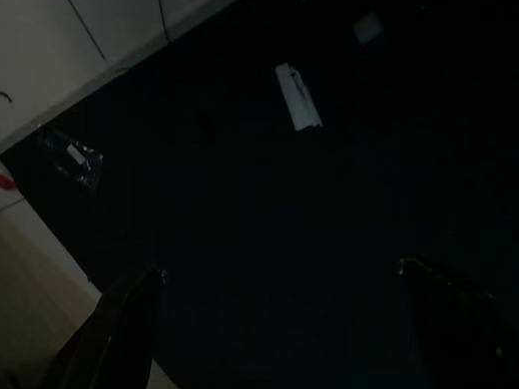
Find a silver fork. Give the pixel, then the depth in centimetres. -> Can't see any silver fork
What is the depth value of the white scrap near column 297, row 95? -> 57.2 cm
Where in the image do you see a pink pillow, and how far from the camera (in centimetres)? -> Not in view
